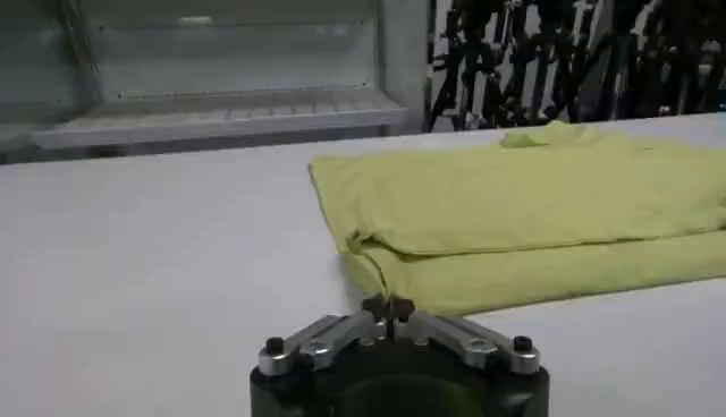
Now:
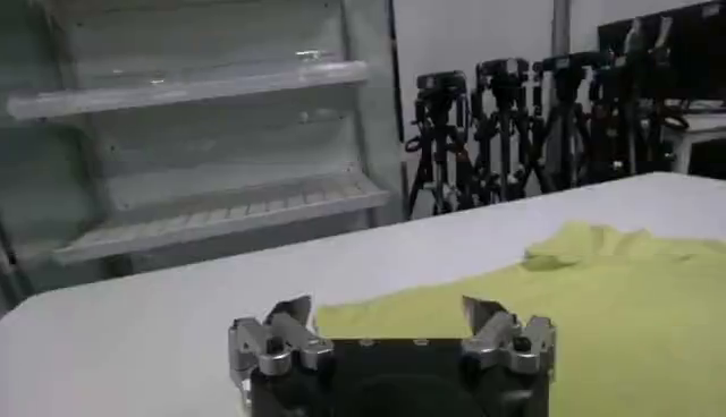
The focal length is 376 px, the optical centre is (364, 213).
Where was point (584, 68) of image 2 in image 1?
out of view
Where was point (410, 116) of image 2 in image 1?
[440, 28]
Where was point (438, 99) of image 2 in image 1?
[474, 9]
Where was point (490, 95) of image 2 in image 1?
[535, 12]
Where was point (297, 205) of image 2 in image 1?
[305, 113]
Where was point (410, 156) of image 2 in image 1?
[436, 74]
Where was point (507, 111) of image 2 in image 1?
[551, 34]
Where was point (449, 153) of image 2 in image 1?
[479, 74]
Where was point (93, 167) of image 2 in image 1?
[81, 47]
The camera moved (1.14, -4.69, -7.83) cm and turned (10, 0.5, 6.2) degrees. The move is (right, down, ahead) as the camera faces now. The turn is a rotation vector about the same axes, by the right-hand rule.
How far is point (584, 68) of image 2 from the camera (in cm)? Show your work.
Match in image 1: out of view, so can't triangulate
Depth by eye ≈ 133.8 cm
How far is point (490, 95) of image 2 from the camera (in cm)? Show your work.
Match in image 1: (535, 12)
Lens distortion: small
With the camera's turn undone = (535, 12) rotated by (-10, -0.5, -6.2) degrees = (501, 75)
Disparity in y = 75 − 95 = -20 px
Pixels from centre = 75 − 213 = -138 px
Depth = (focal length × move down − pixels from centre × move ahead) / disparity = (376 × (-4.69) − (-138) × (-7.83)) / (-20) = (-1763.44 − 1080.54) / (-20) = -2843.98 / (-20) = 142.2 cm
